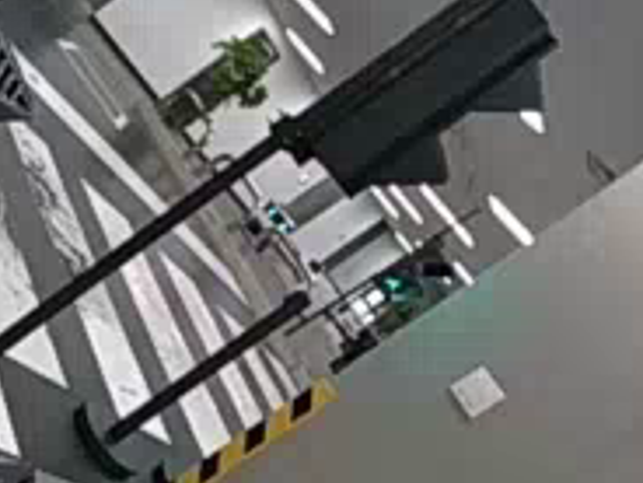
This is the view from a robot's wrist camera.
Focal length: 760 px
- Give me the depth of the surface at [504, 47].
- roughly 2.10 m
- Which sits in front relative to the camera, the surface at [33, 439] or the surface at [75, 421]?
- the surface at [33, 439]
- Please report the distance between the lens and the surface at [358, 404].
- roughly 2.43 m
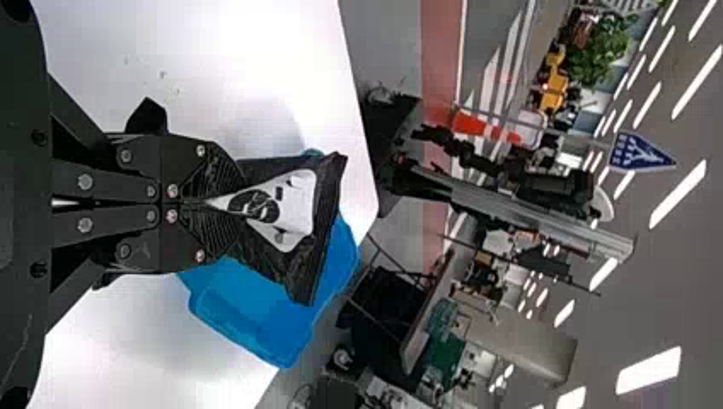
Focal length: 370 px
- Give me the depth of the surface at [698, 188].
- roughly 4.28 m
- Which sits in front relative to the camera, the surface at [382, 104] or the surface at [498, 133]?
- the surface at [382, 104]
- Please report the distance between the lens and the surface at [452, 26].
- roughly 3.10 m
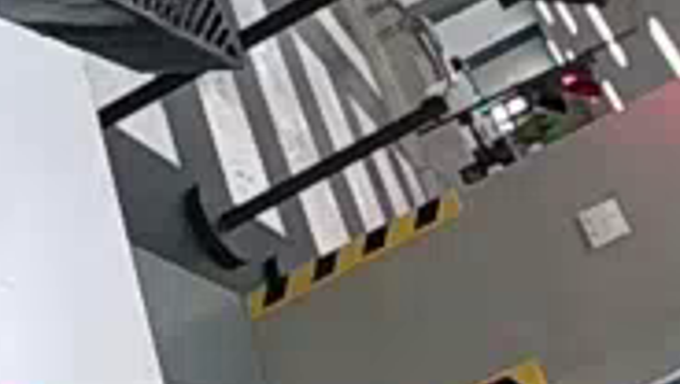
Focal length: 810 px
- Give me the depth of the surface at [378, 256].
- roughly 2.63 m
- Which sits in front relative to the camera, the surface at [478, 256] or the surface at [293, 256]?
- the surface at [478, 256]
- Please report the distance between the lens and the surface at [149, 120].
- roughly 2.91 m
